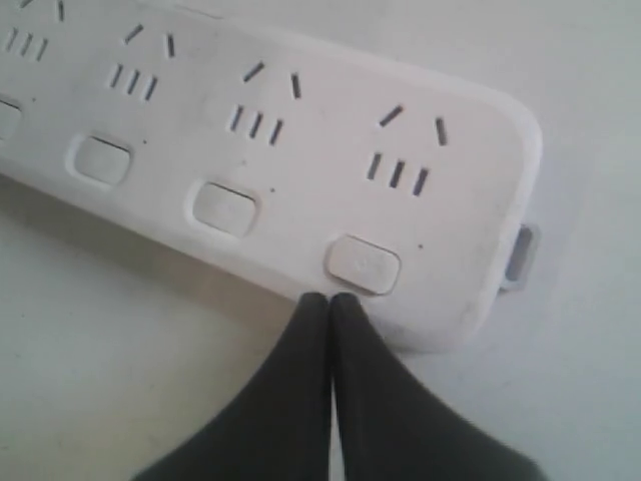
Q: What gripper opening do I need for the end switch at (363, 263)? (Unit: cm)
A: 1.1 centimetres
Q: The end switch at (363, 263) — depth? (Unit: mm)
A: 120 millimetres
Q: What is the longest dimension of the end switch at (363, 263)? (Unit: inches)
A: 0.7 inches
